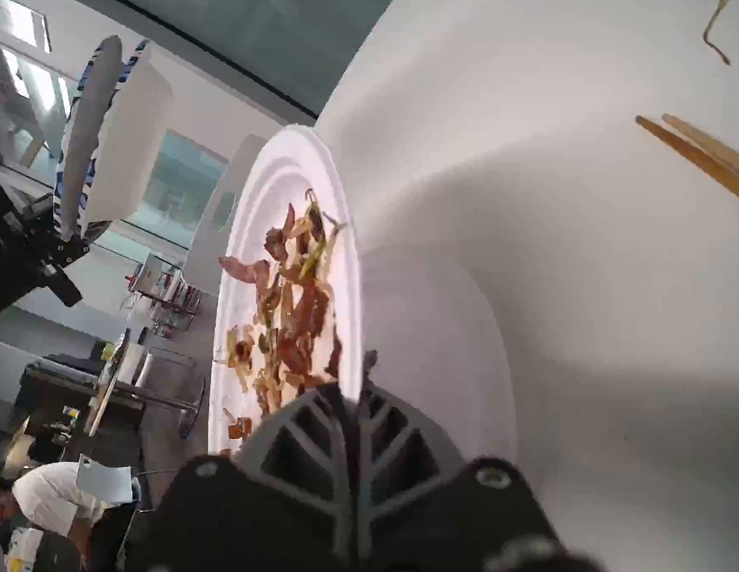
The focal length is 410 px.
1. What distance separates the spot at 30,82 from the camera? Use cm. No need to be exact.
Roughly 186 cm from the viewpoint.
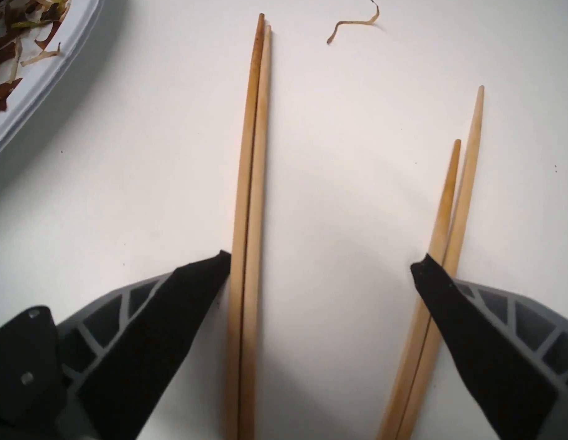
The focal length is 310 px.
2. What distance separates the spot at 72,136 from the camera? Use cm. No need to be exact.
Roughly 14 cm from the viewpoint.
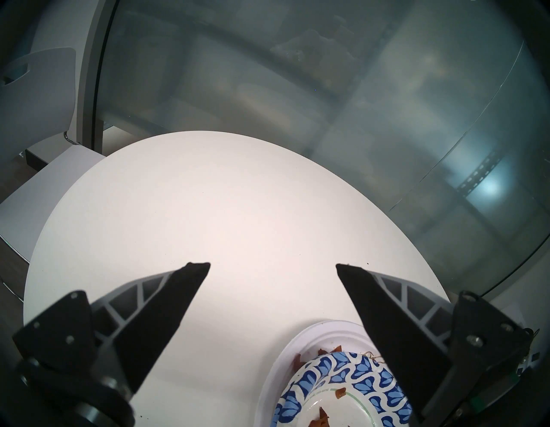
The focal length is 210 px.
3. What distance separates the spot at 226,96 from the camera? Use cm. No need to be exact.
Roughly 72 cm from the viewpoint.
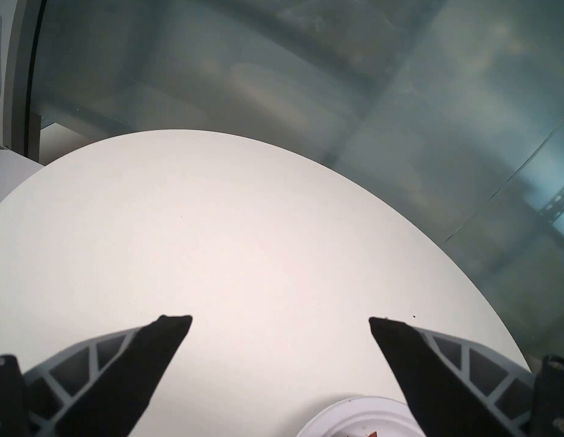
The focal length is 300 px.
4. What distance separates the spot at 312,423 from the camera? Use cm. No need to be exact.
Roughly 21 cm from the viewpoint.
